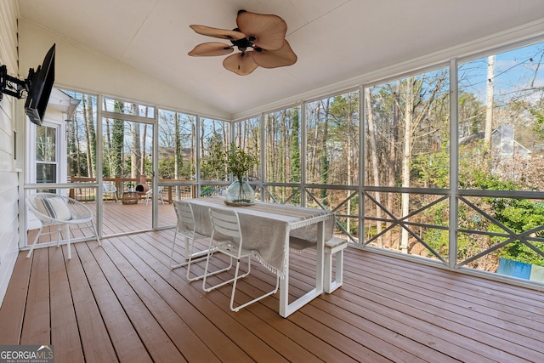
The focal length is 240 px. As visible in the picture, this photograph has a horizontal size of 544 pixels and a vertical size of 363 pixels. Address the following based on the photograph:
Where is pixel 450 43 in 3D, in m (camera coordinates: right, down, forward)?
(2.00, -1.55, 2.69)

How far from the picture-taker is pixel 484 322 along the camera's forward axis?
183 centimetres

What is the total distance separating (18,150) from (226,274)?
3.25 meters

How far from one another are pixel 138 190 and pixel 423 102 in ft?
17.2

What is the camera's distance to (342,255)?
239 cm

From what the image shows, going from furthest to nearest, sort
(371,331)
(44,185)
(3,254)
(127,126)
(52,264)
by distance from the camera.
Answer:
(127,126) > (44,185) > (52,264) > (3,254) > (371,331)

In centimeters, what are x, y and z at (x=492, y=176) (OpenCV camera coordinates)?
(276, -6, 299)

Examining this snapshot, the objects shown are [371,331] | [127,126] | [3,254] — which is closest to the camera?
[371,331]

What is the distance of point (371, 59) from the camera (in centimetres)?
315

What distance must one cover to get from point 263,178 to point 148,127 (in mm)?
2529

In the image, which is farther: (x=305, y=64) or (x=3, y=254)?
(x=305, y=64)

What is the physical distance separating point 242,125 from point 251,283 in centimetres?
417

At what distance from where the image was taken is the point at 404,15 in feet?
7.84

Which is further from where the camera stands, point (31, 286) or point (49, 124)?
point (49, 124)

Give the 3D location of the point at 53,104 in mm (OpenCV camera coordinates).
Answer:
(-3623, -1280, 3955)

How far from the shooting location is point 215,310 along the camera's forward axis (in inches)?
77.2

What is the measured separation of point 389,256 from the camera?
10.9ft

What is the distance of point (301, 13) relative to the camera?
2533mm

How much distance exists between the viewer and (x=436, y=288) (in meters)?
2.39

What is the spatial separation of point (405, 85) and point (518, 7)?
1.83 meters

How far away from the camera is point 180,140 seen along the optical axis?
496 centimetres

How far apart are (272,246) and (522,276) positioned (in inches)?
118
